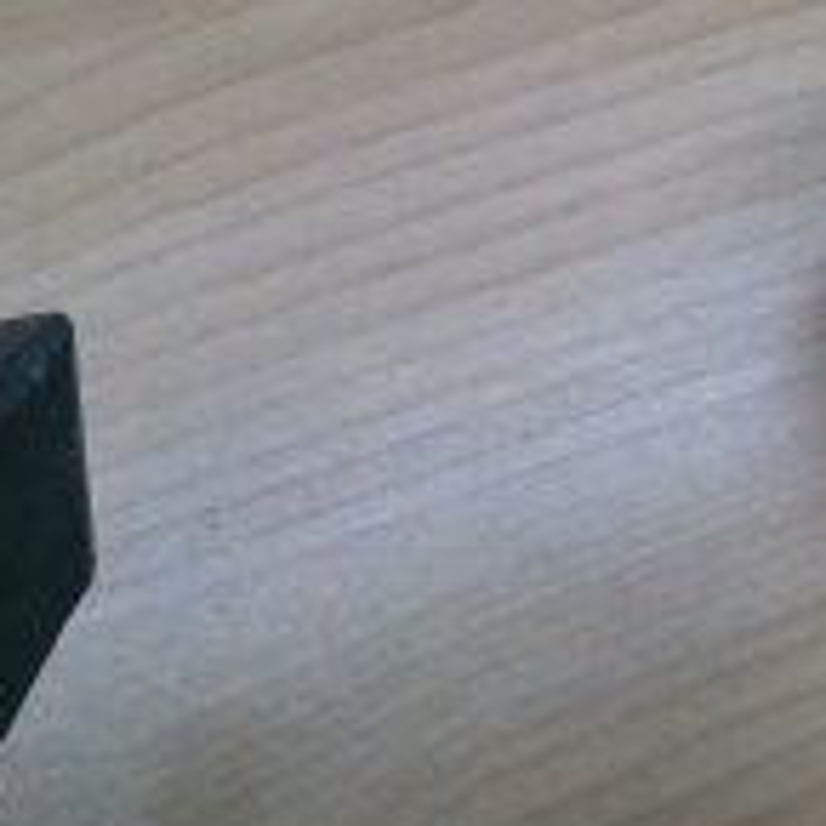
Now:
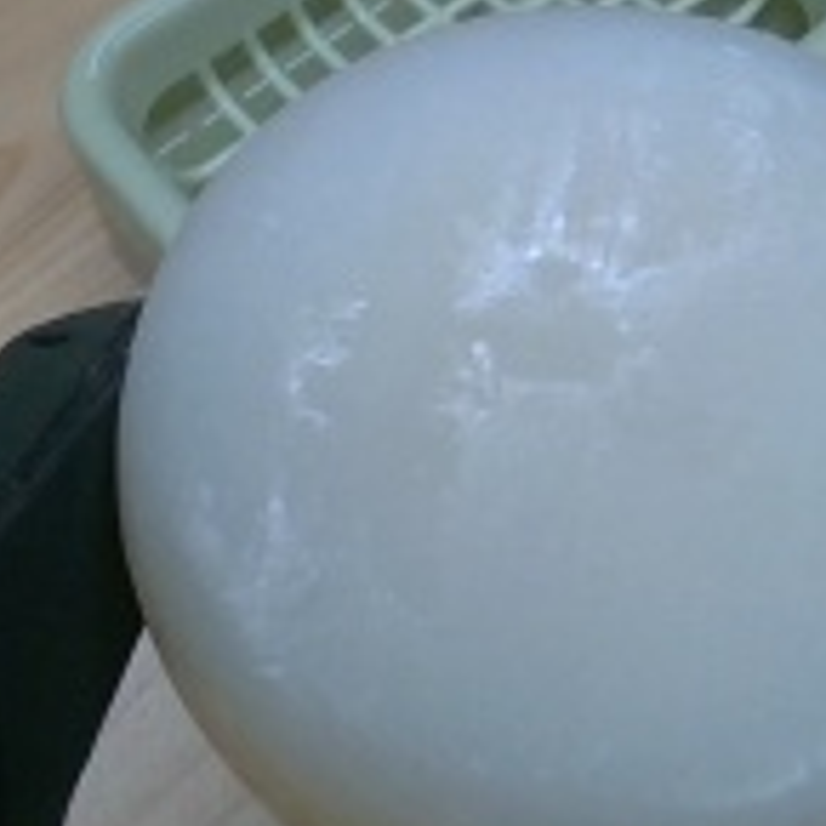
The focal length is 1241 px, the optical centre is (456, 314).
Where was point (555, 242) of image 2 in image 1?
moved
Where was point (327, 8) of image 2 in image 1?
out of view
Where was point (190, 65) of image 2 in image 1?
out of view
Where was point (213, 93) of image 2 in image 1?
out of view
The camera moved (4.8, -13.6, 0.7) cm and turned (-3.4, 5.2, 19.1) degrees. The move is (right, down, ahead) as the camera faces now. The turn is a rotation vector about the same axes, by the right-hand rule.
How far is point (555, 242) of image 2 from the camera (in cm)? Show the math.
In image 1: it moved, so can't triangulate
Depth ≈ 6.7 cm
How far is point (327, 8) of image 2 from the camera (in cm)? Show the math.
In image 1: out of view, so can't triangulate
Depth ≈ 21.8 cm
